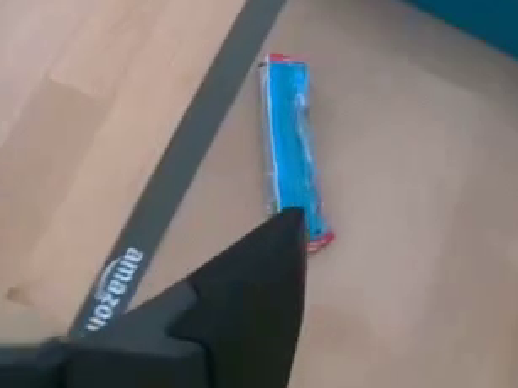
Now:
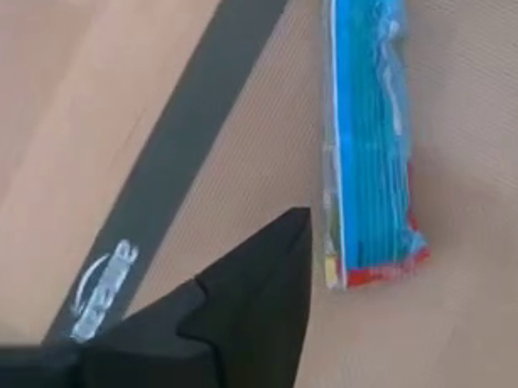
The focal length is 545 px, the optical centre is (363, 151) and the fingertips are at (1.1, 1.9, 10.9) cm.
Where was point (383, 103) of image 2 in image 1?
[300, 146]
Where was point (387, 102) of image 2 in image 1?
[302, 145]
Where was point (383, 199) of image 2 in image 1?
[306, 202]
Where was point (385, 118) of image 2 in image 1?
[302, 155]
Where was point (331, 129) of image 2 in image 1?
[270, 162]
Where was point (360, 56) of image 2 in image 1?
[284, 118]
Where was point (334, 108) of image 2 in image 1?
[272, 149]
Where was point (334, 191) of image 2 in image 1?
[274, 199]
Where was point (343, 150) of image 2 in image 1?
[279, 174]
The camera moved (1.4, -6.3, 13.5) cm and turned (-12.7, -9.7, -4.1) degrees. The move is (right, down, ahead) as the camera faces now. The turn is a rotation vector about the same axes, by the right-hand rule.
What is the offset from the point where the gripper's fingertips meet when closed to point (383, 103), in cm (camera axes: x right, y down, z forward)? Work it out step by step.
Match in image 1: (300, 146)
Lens distortion: small
Without the rotation = (300, 146) rotated by (12.7, 9.7, 4.1) degrees = (397, 22)
Shift in y = 22 − 103 = -81 px
Pixels from centre = 22 − 151 = -129 px
Depth = (focal length × move down − pixels from centre × move ahead) / shift = (545 × (-6.3) − (-129) × 13.5) / (-81) = (-3433.5 − (-1741.5)) / (-81) = -1692 / (-81) = 20.9 cm
Right of the camera = (x − centre x) × depth / focal length = (383 − 363) × 20.9 / 545 = 0.8 cm
Down from the camera = (y − centre y) × depth / focal length = (103 − 151) × 20.9 / 545 = -1.8 cm
Offset = (right, down, depth) − fingertips = (0.8, -1.8, 20.9) − (1.1, 1.9, 10.9) = (-0.3, -3.7, 10.0) cm
Is that point where the fingertips would close? no
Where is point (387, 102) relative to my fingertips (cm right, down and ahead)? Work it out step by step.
Match in image 1: (302, 145)
Lens distortion: small
Without the rotation = (302, 145) rotated by (12.7, 9.7, 4.1) degrees = (399, 21)
Shift in y = 21 − 102 = -81 px
Pixels from centre = 21 − 151 = -130 px
Depth = (focal length × move down − pixels from centre × move ahead) / shift = (545 × (-6.3) − (-130) × 13.5) / (-81) = (-3433.5 − (-1755)) / (-81) = -1678.5 / (-81) = 20.7 cm
Right of the camera = (x − centre x) × depth / focal length = (387 − 363) × 20.7 / 545 = 0.9 cm
Down from the camera = (y − centre y) × depth / focal length = (102 − 151) × 20.7 / 545 = -1.9 cm
Offset = (right, down, depth) − fingertips = (0.9, -1.9, 20.7) − (1.1, 1.9, 10.9) = (-0.2, -3.8, 9.8) cm
Is that point where the fingertips would close? no
